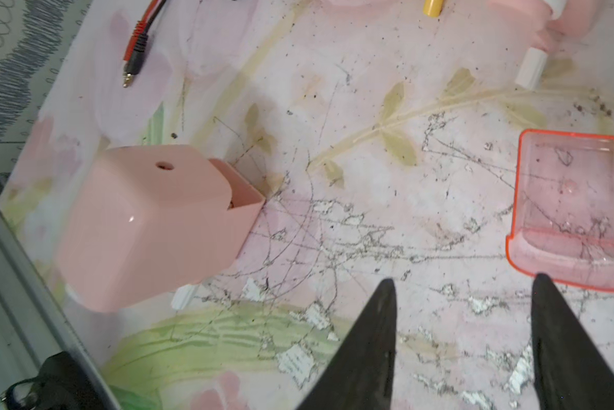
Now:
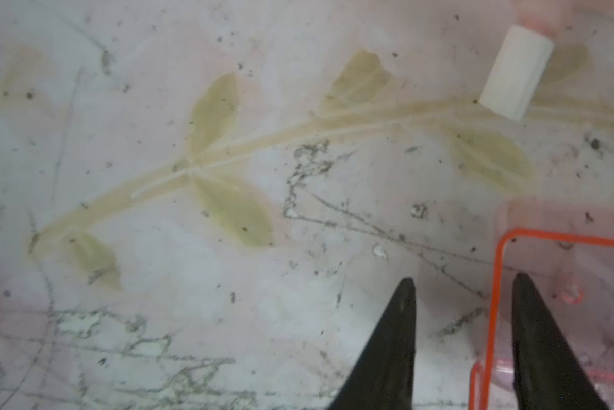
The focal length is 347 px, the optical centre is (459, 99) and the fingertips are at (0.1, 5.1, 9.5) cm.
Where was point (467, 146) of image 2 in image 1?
[512, 112]
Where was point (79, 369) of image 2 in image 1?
[320, 231]
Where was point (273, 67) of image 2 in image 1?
[420, 78]
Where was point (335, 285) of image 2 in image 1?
[445, 186]
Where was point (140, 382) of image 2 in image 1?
[348, 239]
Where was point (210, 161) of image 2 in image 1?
[389, 123]
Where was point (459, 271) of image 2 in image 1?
[509, 178]
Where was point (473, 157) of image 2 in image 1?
[515, 117]
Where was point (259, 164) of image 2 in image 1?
[412, 124]
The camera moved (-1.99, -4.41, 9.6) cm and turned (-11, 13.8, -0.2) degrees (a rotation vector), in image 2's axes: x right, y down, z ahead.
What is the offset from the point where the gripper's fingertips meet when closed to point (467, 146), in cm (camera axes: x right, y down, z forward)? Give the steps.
Match in image 1: (512, 112)
Lens distortion: small
Corrected for the turn = (512, 112) rotated by (11, -13.8, 0.2) degrees = (428, 45)
Disparity in y = 45 - 146 = -101 px
Pixels from centre = 45 - 99 = -54 px
Depth = (focal length * move down - pixels from centre * move ahead) / disparity = (347 * (-4.41) - (-54) * 9.6) / (-101) = (-1530.27 - (-518.4)) / (-101) = -1011.87 / (-101) = 10.0 cm
Right of the camera = (x - centre x) * depth / focal length = (467 - 459) * 10.0 / 347 = 0.2 cm
Down from the camera = (y - centre y) * depth / focal length = (146 - 99) * 10.0 / 347 = 1.4 cm
From the fingertips = (right, down, depth) - fingertips = (0.2, 1.4, 10.0) - (0.1, 5.1, 9.5) = (0.1, -3.7, 0.5) cm
Between the fingers? no
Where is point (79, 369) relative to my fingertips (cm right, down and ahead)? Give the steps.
Match in image 1: (320, 231)
Lens distortion: small
Corrected for the turn = (320, 231) rotated by (11, -13.8, 0.2) degrees = (222, 171)
Disparity in y = 171 - 369 = -198 px
Pixels from centre = 171 - 99 = 72 px
Depth = (focal length * move down - pixels from centre * move ahead) / disparity = (347 * (-4.41) - 72 * 9.6) / (-198) = (-1530.27 - 691.2) / (-198) = -2221.47 / (-198) = 11.2 cm
Right of the camera ≈ -12.3 cm
Down from the camera ≈ 8.2 cm
From the fingertips = (right, down, depth) - fingertips = (-12.3, 8.2, 11.2) - (0.1, 5.1, 9.5) = (-12.4, 3.1, 1.7) cm
Between the fingers? no
